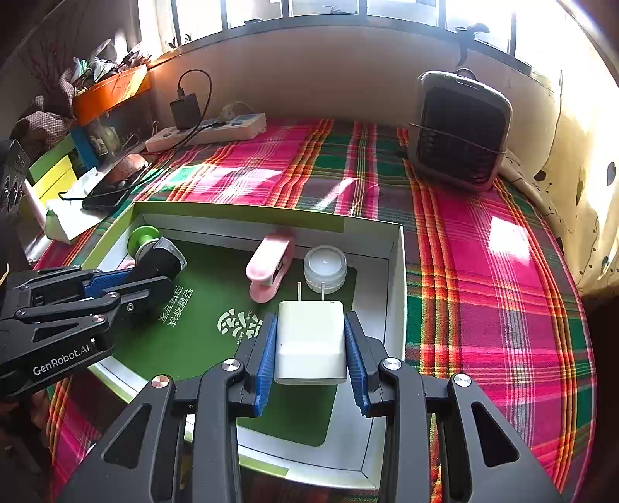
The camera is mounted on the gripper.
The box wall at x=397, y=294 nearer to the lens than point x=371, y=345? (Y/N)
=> N
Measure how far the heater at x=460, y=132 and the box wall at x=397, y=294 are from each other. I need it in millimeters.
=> 203 mm
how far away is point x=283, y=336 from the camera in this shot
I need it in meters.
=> 0.105 m
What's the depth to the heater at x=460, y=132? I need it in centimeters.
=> 18.9 cm
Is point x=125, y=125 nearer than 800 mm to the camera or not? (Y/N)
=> Y
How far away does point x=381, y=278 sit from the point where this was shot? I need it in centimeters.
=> 16.0 cm
